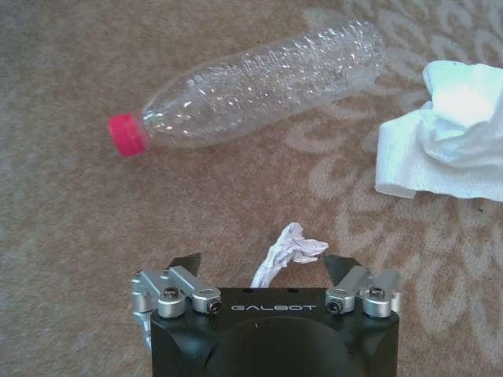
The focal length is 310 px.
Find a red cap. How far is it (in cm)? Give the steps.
Location: (127, 133)
Opposite edges: (119, 115), (133, 155)
Apparent size = √((133 − 119)² + (155 − 115)²) = 42 px
Physical size ≈ 3.0 cm
Distance from the camera = focal length × physical size ÷ apparent size = 310 × 3.0 ÷ 42 = 22.1 cm
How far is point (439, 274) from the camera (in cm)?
25.2
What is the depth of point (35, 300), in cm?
21.9
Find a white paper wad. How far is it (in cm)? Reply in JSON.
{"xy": [452, 129], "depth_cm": 23.9}
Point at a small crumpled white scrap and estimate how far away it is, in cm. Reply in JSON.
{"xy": [290, 250], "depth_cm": 23.7}
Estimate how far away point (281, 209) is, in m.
0.26
